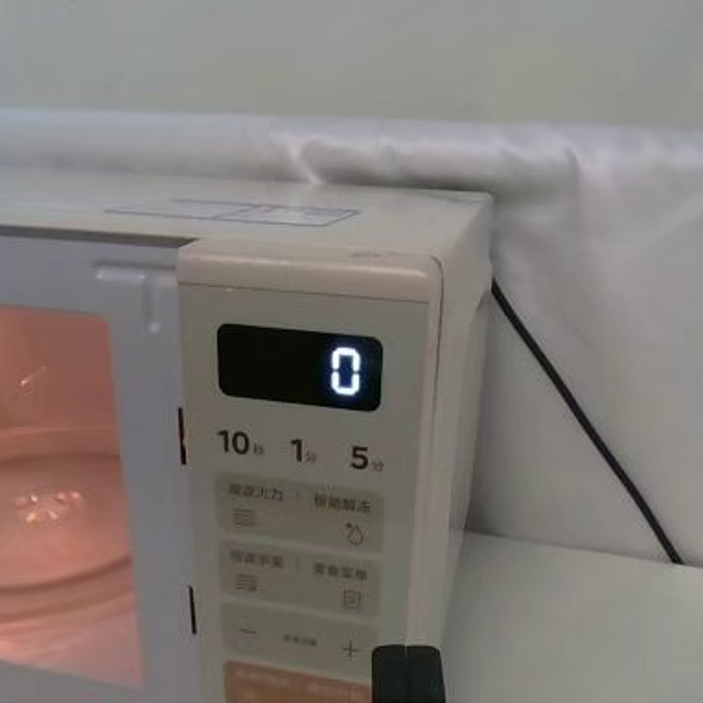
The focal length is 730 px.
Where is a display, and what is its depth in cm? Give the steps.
Location: (265, 363)
Endpoints: (218, 359), (380, 375)
Span in the image = sqrt((380 - 218)^2 + (375 - 359)^2) = 163 px
True span ≈ 5.1 cm
Distance = focal length * true span / span in the image = 730 * 5.1 / 163 = 22.8 cm
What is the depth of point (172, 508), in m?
0.253
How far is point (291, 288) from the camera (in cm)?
21.4
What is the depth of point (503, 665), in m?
0.426
